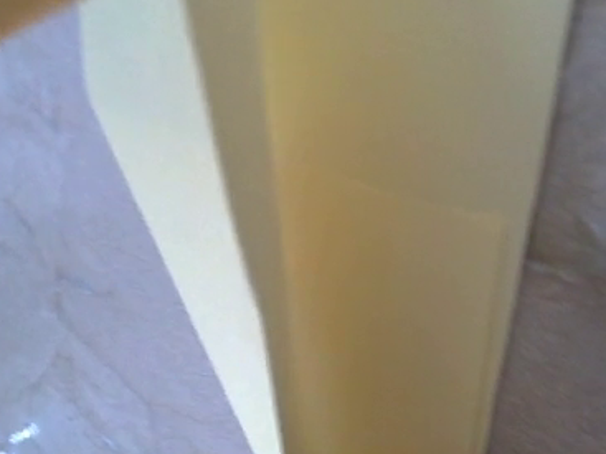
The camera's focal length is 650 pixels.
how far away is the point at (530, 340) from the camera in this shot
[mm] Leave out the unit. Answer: 74
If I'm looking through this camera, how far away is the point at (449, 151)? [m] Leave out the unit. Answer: 0.075
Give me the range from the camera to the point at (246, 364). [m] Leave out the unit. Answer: 0.117
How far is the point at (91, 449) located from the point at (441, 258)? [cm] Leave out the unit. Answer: 15.0
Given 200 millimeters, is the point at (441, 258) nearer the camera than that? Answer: Yes.
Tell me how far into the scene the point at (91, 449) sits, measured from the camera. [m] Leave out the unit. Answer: 0.190
